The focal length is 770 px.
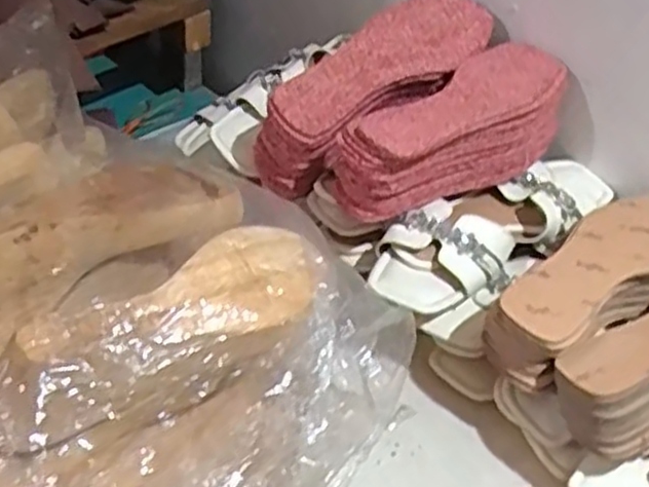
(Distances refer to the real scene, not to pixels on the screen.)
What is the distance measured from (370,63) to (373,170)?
0.137m

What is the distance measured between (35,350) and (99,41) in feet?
2.113

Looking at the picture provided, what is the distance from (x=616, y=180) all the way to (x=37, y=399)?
594mm

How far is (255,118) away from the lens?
30.26 inches

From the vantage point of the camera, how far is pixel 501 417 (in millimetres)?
668

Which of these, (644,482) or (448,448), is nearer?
(644,482)

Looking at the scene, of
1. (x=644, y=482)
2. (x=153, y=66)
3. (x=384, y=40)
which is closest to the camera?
(x=644, y=482)

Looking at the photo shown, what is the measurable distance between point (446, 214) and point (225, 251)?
0.865ft

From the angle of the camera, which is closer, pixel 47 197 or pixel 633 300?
pixel 47 197

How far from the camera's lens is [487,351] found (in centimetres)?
62.3

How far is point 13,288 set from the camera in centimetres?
48.5

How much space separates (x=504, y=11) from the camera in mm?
787

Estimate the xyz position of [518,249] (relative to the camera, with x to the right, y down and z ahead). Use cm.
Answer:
(17.9, 0.5, 71.1)

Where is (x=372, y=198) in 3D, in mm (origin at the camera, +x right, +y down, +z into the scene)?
(40, -37, 644)

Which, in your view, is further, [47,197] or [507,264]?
[507,264]

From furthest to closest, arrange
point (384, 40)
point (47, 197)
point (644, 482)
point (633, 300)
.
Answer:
point (384, 40) > point (633, 300) > point (644, 482) > point (47, 197)

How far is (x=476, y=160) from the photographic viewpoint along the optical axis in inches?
27.03

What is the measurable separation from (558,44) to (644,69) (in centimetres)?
8.7

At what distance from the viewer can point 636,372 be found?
551 millimetres

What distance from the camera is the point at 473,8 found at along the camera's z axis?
2.522 feet

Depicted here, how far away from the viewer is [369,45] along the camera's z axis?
71.8 cm

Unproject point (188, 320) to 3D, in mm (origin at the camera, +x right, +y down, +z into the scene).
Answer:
(-78, 44, 443)

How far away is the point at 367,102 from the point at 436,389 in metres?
0.266
